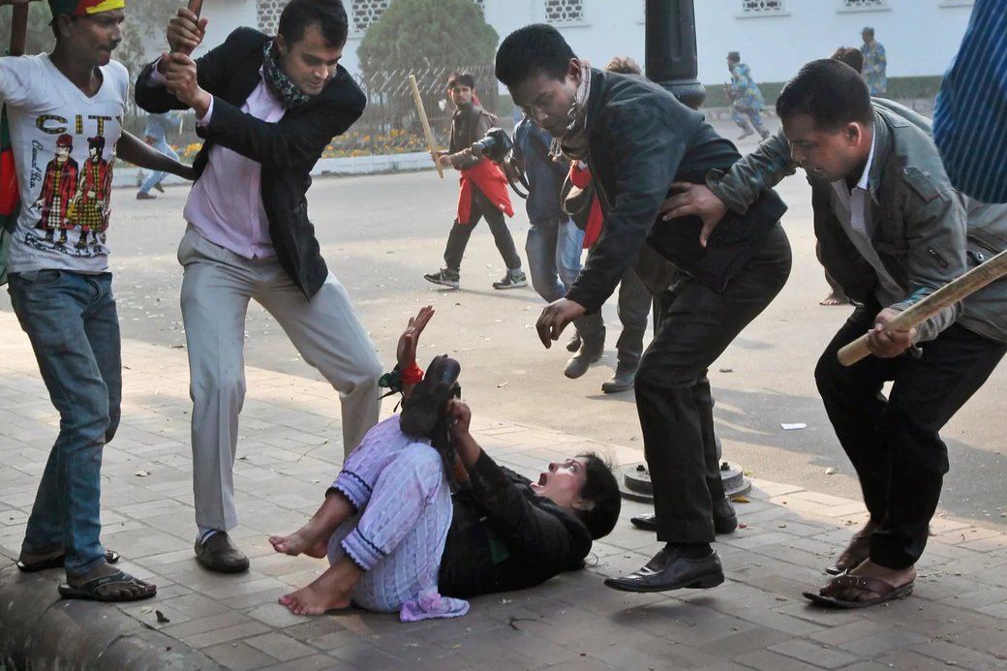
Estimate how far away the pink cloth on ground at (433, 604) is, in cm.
410.2
